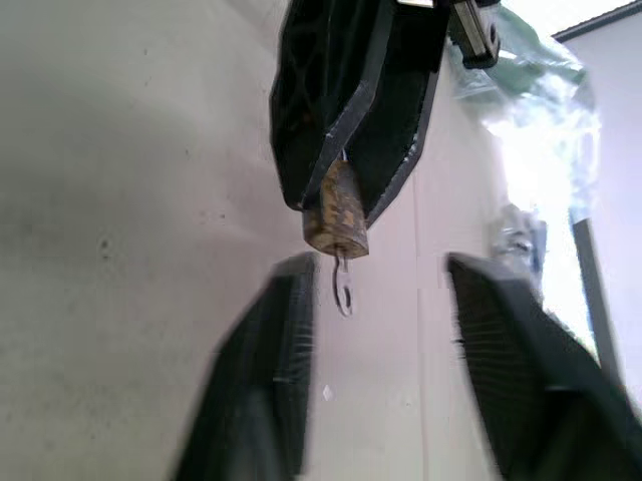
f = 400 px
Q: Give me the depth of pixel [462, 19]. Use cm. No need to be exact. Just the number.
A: 12
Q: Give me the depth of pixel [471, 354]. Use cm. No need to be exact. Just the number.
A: 9
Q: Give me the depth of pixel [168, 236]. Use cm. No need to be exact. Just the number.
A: 12
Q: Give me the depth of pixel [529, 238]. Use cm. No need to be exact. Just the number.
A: 45
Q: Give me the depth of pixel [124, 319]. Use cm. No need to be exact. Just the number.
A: 11
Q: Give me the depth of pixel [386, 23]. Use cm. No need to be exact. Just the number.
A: 9
